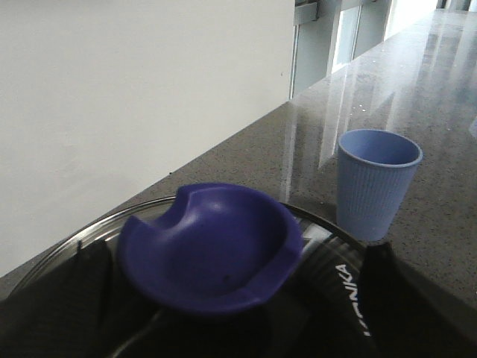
So to get the blue bowl located at (216, 256) to the light blue ribbed cup, are we moving it closer to the camera or farther from the camera?

farther

Against the blue bowl located at (216, 256), is the light blue ribbed cup positioned right or left in this shot?

right

Quick one: the blue bowl located at (216, 256) narrower than 4 centimetres?

no

Up or down in the image: which way must the blue bowl located at (216, 256) move to reach the light blue ribbed cup?

up

